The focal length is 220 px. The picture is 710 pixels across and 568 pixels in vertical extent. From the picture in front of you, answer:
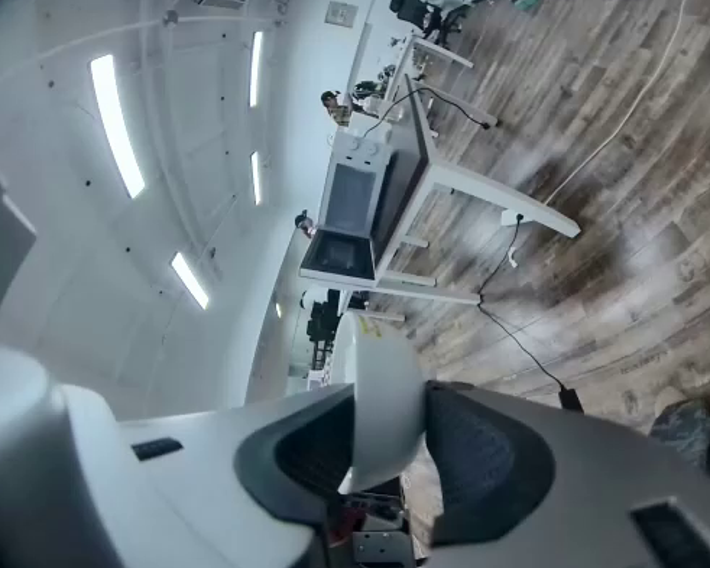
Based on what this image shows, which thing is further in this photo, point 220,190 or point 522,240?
point 220,190

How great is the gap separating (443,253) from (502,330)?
915mm

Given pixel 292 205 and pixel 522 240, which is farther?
pixel 292 205

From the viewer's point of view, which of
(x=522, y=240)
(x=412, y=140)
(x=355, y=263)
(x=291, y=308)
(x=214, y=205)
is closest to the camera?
(x=412, y=140)

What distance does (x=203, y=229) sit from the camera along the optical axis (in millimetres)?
3536

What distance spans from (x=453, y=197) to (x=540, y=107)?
0.98 metres

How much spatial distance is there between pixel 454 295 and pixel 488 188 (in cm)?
77.1

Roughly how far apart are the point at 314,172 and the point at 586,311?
540.0cm

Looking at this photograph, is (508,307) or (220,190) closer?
(508,307)

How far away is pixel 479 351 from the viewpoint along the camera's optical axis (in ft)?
3.80

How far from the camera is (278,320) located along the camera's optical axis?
14.749 feet

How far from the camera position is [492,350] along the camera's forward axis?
3.454ft

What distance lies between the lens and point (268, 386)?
3987 millimetres

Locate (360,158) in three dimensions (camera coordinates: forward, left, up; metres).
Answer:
(0.813, -0.010, 0.511)

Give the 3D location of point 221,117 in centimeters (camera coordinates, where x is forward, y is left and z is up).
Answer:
(292.0, 235.6, 270.9)

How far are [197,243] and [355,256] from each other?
3878mm

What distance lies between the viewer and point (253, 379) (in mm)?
3855

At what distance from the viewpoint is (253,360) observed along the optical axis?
3856mm

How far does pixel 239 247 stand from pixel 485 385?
16.596 ft

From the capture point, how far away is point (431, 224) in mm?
2008

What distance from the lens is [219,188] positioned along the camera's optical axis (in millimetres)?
3678

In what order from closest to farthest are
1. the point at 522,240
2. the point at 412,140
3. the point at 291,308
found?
the point at 412,140 < the point at 522,240 < the point at 291,308

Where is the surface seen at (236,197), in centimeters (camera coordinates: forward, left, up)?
(432.0, 258.4, 180.2)
